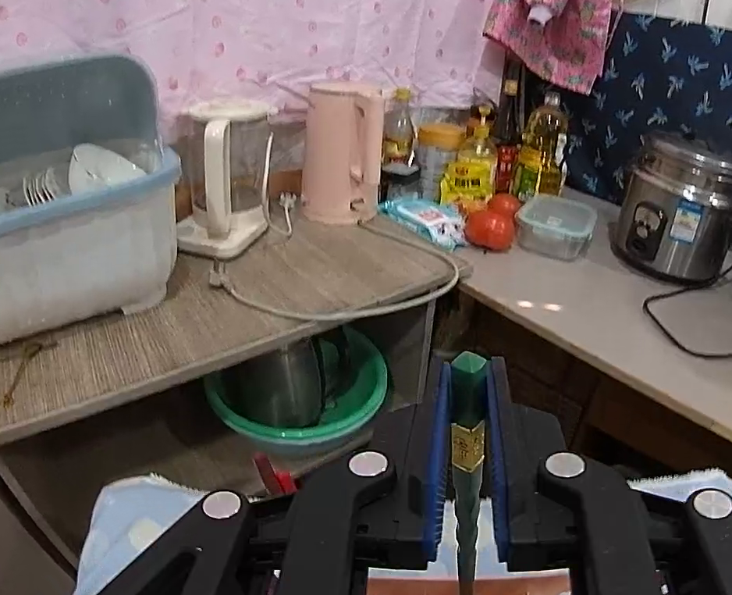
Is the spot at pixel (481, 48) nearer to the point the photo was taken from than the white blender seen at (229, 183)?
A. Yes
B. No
B.
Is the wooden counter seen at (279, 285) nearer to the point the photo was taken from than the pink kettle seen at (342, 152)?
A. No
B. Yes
B.
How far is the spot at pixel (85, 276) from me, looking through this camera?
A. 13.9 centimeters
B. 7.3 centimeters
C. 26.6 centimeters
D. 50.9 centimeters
D.
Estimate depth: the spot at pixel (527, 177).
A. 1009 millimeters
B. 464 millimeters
A.
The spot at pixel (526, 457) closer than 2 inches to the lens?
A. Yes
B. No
B.
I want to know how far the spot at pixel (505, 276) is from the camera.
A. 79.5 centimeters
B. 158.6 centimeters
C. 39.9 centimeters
A.
